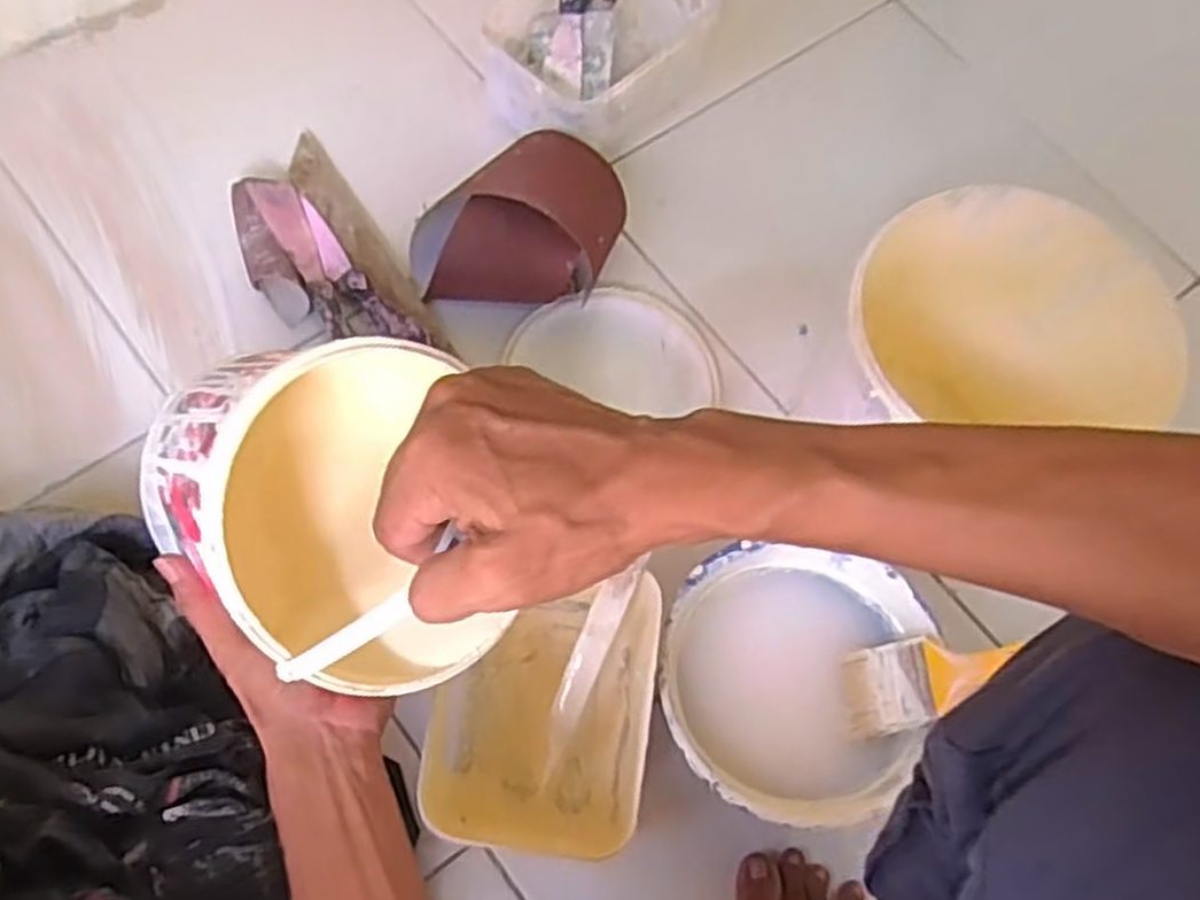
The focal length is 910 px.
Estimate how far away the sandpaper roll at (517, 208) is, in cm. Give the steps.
Edge pixels: (417, 220), (625, 220)
True size ≈ 17.1 cm
Size in pixels = 625 - 417 = 208 px
Distance from the camera = focal length · true size / size in pixels = 910 · 17.1 / 208 = 74.8 cm
